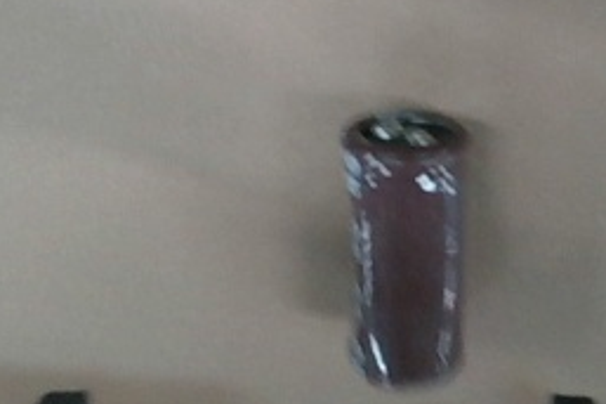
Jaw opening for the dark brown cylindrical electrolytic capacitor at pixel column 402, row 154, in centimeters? 2.5 centimeters
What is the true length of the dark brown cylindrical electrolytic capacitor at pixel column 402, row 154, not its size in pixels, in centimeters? 6.5 centimeters
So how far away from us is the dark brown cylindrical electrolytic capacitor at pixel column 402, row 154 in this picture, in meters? 0.206 meters
